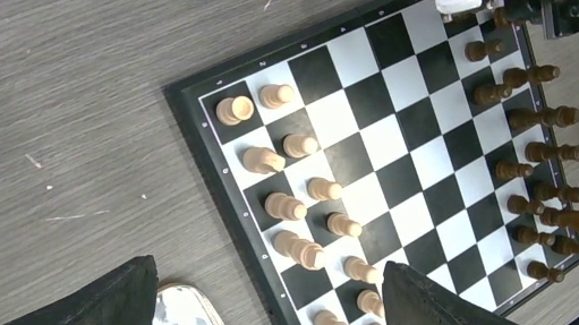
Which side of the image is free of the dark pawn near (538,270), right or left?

left

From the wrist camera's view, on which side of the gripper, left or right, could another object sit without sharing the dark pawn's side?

left

